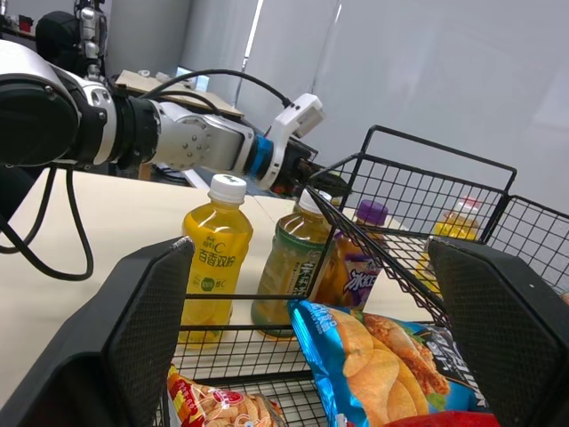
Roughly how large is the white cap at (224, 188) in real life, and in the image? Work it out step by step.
Real size: about 2.9 cm
Edge pixels: (210, 185), (244, 192)
Size in the image = sqrt((244 - 210)^2 + (192 - 185)^2) = 35 px
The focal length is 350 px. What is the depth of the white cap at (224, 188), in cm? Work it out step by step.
Depth = focal length * real size / size in the image = 350 * 2.9 / 35 = 29.0 cm
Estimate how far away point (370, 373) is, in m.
0.234
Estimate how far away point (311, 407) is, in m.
0.296
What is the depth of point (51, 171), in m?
0.276
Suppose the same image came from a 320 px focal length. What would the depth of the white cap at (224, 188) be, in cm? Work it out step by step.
Depth = focal length * real size / size in the image = 320 * 2.9 / 35 = 26.5 cm
